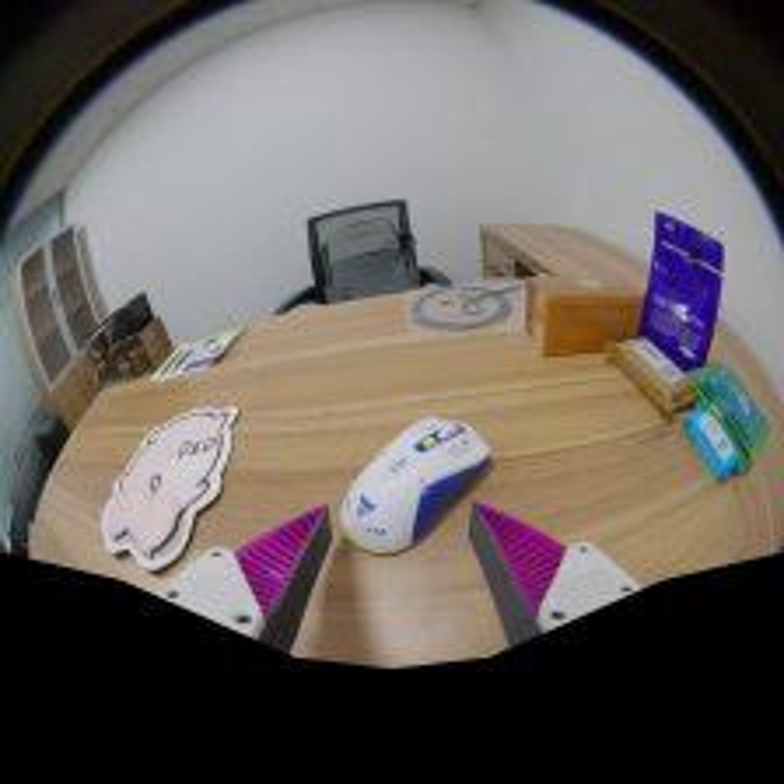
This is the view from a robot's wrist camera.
Operator: Answer up or down. In the frame, which way is the cardboard box near [565, 316] from the white mouse?
Robot: Up
Operator: Taking the cardboard box near [565, 316] as the fixed target, in which direction, right or left, must the white mouse travel within the frame?
Robot: Right
Operator: For grasp planning: is the width of the white mouse less than 10 cm?
Robot: Yes
